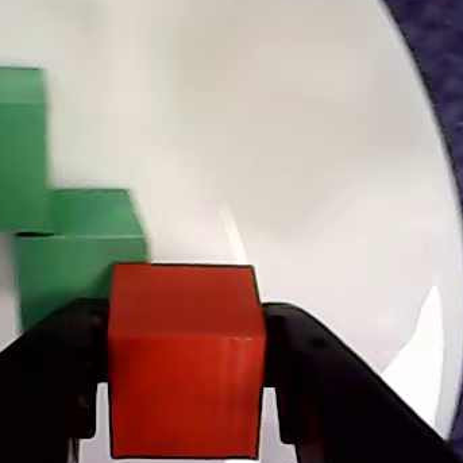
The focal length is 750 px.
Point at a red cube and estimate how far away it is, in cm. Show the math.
Pixel: (186, 359)
Edge pixels: (108, 360), (264, 363)
Apparent span = √((264 − 108)² + (363 − 360)²) = 156 px
True span ≈ 2.3 cm
Depth = focal length × true span ÷ apparent span = 750 × 2.3 ÷ 156 = 11.1 cm
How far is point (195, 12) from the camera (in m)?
0.125
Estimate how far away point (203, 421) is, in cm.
10.9
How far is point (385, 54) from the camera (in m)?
0.133
